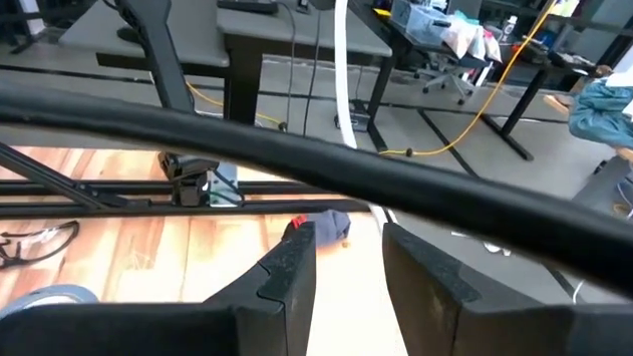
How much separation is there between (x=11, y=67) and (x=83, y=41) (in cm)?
217.6

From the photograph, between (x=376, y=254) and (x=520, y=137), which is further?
(x=520, y=137)

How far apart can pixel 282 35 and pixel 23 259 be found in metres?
0.655

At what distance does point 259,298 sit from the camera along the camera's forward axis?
58 millimetres

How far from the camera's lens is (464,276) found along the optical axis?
0.220ft

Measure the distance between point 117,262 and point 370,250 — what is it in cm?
41.7

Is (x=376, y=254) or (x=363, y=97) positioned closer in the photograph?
(x=376, y=254)

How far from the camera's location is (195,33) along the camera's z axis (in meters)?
0.878

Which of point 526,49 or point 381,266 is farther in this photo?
point 526,49

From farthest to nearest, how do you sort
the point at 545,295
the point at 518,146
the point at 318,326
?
the point at 518,146 > the point at 545,295 > the point at 318,326

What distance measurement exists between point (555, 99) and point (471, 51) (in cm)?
58.6

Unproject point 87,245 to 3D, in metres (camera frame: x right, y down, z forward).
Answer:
(-0.355, 0.104, 0.504)

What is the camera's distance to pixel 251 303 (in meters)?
0.057

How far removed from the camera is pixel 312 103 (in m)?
2.701

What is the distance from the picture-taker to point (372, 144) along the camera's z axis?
7.950ft

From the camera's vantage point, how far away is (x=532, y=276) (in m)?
1.712

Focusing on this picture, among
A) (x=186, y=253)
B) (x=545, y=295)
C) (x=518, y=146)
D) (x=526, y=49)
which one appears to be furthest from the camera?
(x=518, y=146)

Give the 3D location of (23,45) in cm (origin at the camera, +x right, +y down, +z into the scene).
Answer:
(-214.4, -96.9, 239.3)

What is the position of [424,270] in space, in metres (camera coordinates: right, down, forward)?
(0.024, 0.021, 0.072)

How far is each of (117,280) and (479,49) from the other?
214.5 cm

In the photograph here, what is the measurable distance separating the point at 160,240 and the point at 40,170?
0.194 m

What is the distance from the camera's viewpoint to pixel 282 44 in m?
0.794

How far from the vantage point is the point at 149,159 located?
66.7 centimetres
